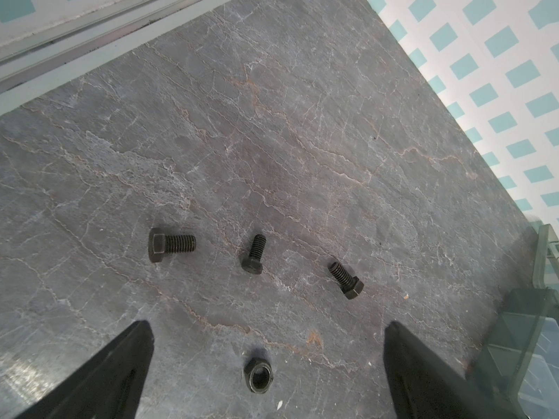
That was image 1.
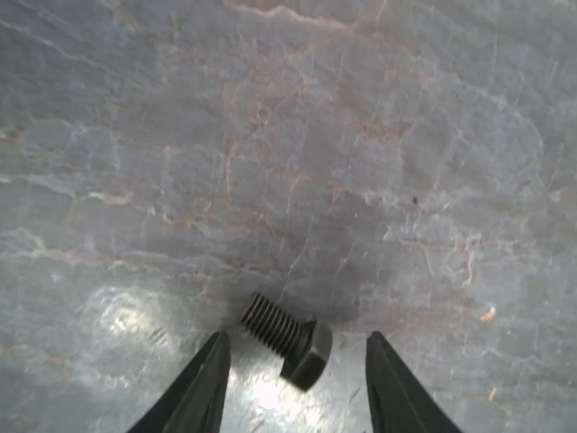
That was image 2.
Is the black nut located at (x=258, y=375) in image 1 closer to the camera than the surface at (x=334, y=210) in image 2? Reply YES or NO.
NO.

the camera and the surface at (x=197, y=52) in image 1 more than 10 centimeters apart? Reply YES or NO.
YES.

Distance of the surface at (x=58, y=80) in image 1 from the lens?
Approx. 17.6 centimeters.

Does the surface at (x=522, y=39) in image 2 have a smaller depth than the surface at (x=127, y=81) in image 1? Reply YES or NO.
YES.

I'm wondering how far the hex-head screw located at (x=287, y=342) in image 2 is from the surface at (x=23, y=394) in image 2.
Approx. 9.6 centimeters.

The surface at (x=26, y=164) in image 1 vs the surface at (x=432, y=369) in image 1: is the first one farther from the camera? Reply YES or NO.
YES.

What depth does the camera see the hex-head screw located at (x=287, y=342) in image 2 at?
Approx. 8.9 centimeters.

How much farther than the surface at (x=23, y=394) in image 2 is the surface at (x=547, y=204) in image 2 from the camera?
Approx. 2.6 centimeters.

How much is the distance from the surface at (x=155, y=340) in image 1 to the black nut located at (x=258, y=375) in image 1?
Approx. 8.9 centimeters.

